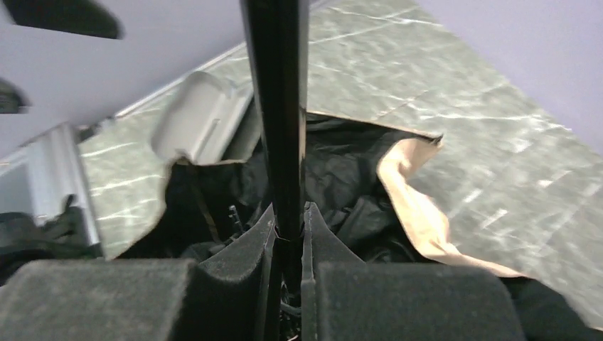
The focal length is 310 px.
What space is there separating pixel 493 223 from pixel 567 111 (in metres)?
0.207

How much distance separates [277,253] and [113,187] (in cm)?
53.4

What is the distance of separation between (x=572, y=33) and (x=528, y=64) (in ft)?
0.247

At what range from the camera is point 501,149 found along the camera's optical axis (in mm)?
459

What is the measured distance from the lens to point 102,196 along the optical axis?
1.731ft

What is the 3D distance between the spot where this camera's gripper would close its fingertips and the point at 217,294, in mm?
103

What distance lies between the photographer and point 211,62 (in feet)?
2.036

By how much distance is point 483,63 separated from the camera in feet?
1.721

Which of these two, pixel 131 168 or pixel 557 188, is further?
pixel 131 168

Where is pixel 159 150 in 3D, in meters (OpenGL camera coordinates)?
(-0.262, 0.033, -0.547)

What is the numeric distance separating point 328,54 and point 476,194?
0.352 metres

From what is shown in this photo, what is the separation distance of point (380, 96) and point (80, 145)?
56.3 centimetres

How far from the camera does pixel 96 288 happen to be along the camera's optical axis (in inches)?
1.29

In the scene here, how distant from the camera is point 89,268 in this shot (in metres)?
0.034

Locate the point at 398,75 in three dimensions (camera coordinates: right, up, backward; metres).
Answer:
(0.160, 0.163, -0.539)

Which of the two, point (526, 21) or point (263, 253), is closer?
point (263, 253)

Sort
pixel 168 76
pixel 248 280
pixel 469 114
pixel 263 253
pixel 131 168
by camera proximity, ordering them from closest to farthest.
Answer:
pixel 248 280 → pixel 263 253 → pixel 469 114 → pixel 131 168 → pixel 168 76

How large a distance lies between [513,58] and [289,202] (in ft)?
1.805

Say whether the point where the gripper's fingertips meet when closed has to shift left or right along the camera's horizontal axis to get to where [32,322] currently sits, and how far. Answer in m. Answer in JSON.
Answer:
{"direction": "left", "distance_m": 0.022}

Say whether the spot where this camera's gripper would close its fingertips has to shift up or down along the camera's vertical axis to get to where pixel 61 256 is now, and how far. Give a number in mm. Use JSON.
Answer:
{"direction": "down", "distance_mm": 105}

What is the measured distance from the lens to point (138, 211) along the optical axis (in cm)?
50.5

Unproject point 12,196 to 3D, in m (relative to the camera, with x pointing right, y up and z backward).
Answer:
(-0.534, -0.050, -0.553)

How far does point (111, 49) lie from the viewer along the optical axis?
21.37 inches

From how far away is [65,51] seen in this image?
0.507 metres

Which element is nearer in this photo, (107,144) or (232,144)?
(232,144)

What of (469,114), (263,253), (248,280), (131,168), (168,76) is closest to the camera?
(248,280)

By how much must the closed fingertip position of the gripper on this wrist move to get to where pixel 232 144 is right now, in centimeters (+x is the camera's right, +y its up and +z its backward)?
(-12.3, 6.1, -38.0)
